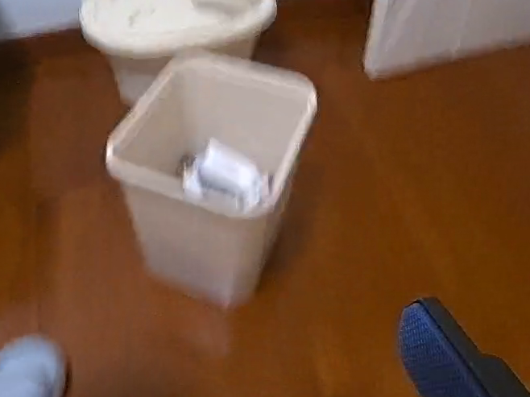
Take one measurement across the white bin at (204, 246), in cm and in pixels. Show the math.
Actual size ≈ 22.2 cm
Edges: (110, 139), (287, 198)
Size in the image = √((287 − 110)² + (198 − 139)²) = 187 px
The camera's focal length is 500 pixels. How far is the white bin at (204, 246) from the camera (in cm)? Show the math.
Depth = focal length × actual size / size in the image = 500 × 22.2 / 187 = 59.4 cm
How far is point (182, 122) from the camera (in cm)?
75.9
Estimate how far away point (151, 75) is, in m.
0.906
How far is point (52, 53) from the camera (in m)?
1.155
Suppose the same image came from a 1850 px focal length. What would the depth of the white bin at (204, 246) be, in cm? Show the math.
Depth = focal length × actual size / size in the image = 1850 × 22.2 / 187 = 219.6 cm
